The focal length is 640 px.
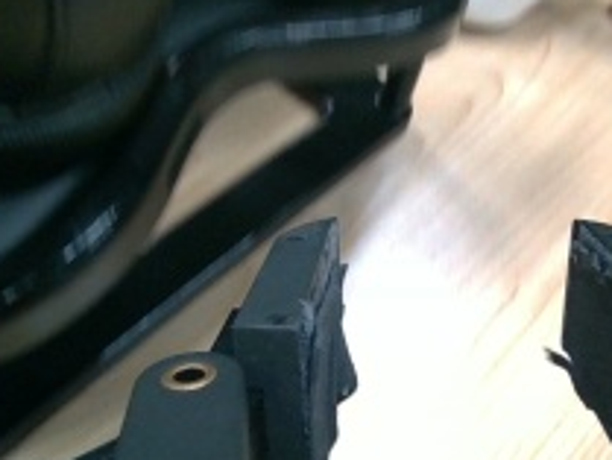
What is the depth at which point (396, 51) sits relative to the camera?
238 mm

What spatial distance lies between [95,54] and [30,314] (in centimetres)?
6.3

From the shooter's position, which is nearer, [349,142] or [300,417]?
[300,417]

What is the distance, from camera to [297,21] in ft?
0.713

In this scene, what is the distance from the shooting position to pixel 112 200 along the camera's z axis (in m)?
0.172

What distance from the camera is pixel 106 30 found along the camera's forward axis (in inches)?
5.75

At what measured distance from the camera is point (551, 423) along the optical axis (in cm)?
26.7

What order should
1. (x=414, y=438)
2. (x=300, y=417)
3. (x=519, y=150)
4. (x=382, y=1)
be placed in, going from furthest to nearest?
(x=519, y=150) → (x=414, y=438) → (x=382, y=1) → (x=300, y=417)

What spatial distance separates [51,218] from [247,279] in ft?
0.423

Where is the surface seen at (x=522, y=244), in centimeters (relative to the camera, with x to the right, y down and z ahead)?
(11.3, 0.8, 32.1)

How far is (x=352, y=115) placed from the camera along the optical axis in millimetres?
339

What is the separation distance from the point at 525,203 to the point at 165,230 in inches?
7.39

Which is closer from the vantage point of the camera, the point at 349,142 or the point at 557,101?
the point at 349,142

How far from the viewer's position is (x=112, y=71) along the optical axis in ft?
0.518

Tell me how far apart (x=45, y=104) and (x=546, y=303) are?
0.241 metres

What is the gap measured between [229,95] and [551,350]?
19.0cm

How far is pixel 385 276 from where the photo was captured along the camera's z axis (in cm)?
29.9

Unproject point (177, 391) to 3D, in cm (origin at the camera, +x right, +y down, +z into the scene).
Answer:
(-1.4, 1.7, 7.0)

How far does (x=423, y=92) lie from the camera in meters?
0.376

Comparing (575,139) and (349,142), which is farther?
(575,139)

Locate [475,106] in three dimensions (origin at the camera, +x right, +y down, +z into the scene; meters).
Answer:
(0.102, -0.074, 0.376)

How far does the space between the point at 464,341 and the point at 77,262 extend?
0.594ft

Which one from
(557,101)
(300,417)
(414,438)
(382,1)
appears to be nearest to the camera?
(300,417)
